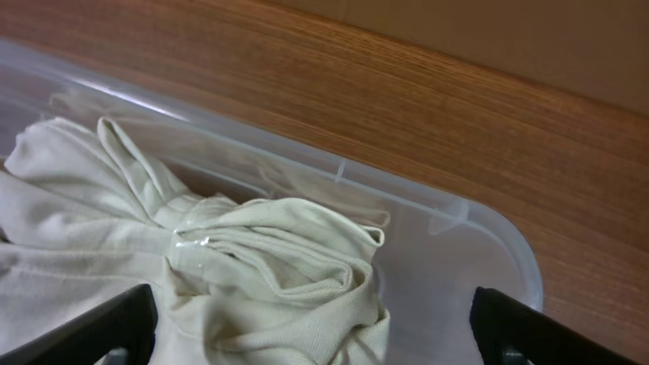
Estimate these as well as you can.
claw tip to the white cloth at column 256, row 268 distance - 96 millimetres
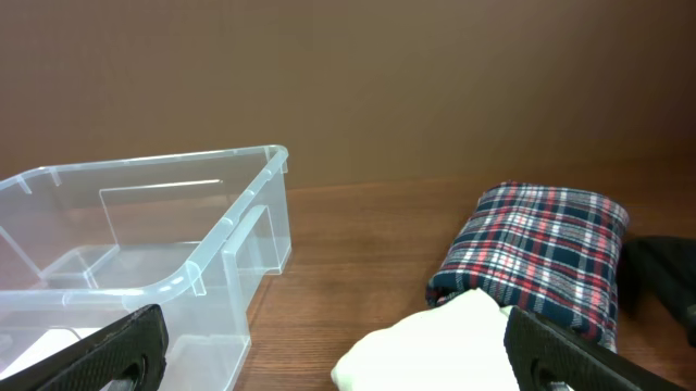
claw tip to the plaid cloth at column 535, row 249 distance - 287 millimetres
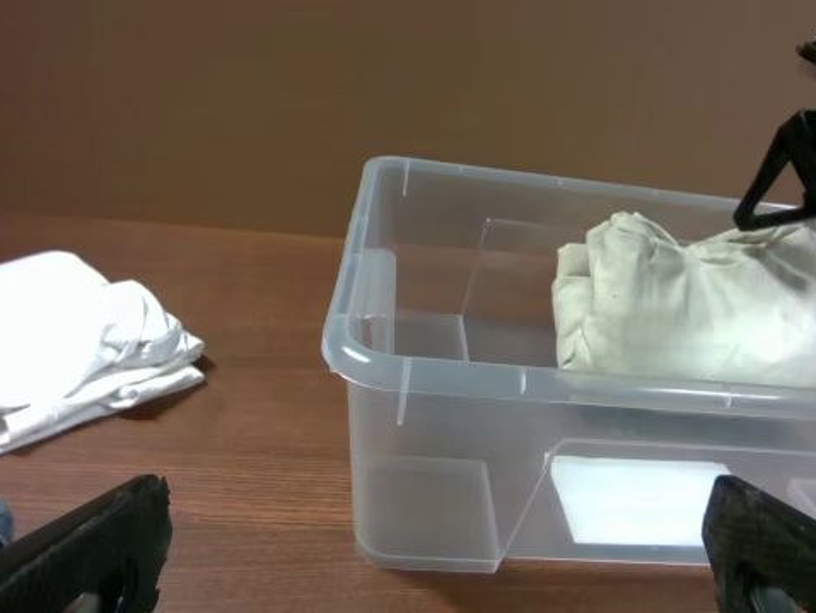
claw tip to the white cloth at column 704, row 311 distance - 334 millimetres
